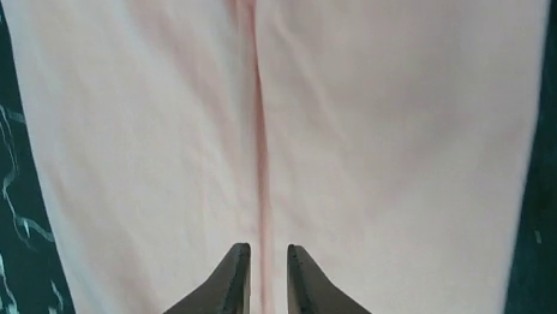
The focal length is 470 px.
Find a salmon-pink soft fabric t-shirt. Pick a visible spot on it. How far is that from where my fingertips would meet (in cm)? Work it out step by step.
Where the fingertips would meet: pixel (266, 256), depth ≈ 14.9 cm
Salmon-pink soft fabric t-shirt: pixel (271, 75), depth ≈ 19.5 cm
Ahead = object depth − fingertip depth = 19.5 − 14.9 = 4.6 cm
Right of the fingertips ≈ 0.2 cm
Down from the fingertips ≈ -6.9 cm
Total distance = √(ahead² + right² + down²) = √(4.6² + 0.2² + (-6.9)²) = 8.3 cm
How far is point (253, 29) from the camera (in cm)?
19.2
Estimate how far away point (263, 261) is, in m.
0.23
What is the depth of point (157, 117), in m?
0.21
